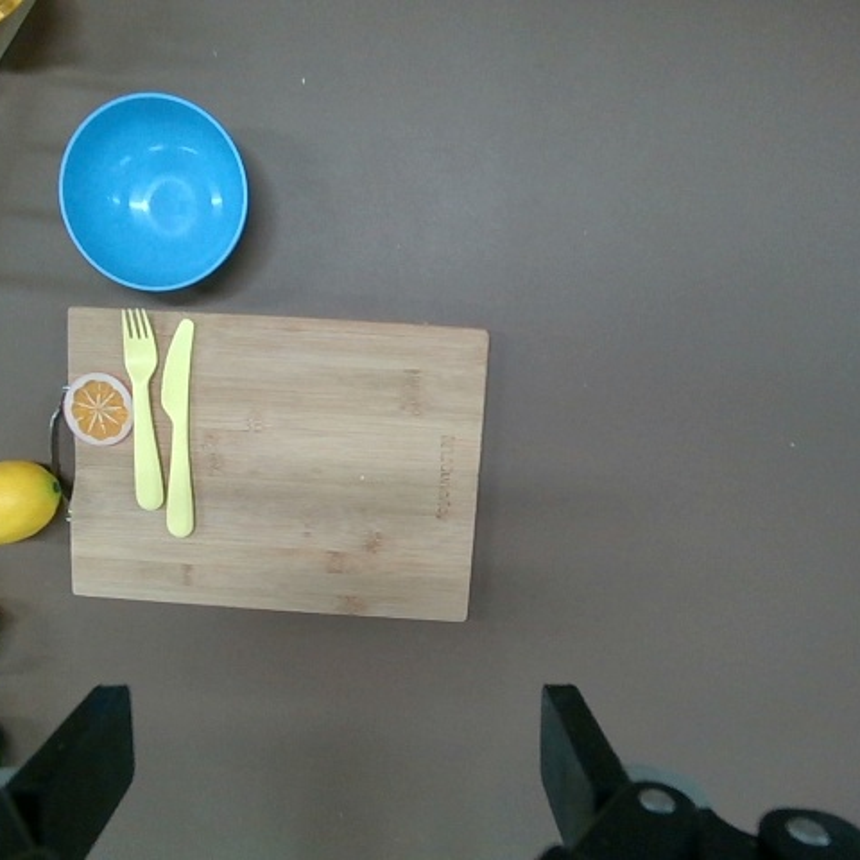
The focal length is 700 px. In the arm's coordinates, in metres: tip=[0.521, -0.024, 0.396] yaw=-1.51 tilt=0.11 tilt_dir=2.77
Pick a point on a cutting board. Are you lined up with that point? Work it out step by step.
Cutting board: at (334, 430)
Going straight down, the gripper lands at: (390, 426)
Gap right in the image ≈ -0.044 m
Gap up in the image ≈ -0.002 m
Image right, in the arm's axes = (cos(yaw), sin(yaw)) = (cos(-1.51), sin(-1.51)) = (0.061, -0.998)
Image up, in the arm's axes = (-sin(yaw), cos(yaw)) = (0.998, 0.061)
Move = gap right × image right + gap up × image up = -0.044 × (0.061, -0.998) + (-0.002) × (0.998, 0.061) = (-0.005, 0.044) m
Goal = tip + move = (0.521, -0.024) + (-0.005, 0.044) = (0.516, 0.020) m
Distance to move = √((-0.005)² + 0.044²) = 0.044 m
Lined up (within 0.02 m)? 0.044 ≥ 0.02, so no
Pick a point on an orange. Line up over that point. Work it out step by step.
Orange: at (99, 407)
Going straight down, the gripper lands at: (390, 426)
Gap right in the image ≈ -0.229 m
Gap up in the image ≈ 0.019 m
Image right, in the arm's axes = (cos(yaw), sin(yaw)) = (cos(-1.51), sin(-1.51)) = (0.061, -0.998)
Image up, in the arm's axes = (-sin(yaw), cos(yaw)) = (0.998, 0.061)
Move = gap right × image right + gap up × image up = -0.229 × (0.061, -0.998) + 0.019 × (0.998, 0.061) = (0.005, 0.230) m
Goal = tip + move = (0.521, -0.024) + (0.005, 0.230) = (0.526, 0.206) m
Distance to move = √(0.005² + 0.230²) = 0.230 m
Lined up before moving (within 0.02 m)? 0.230 ≥ 0.02, so no
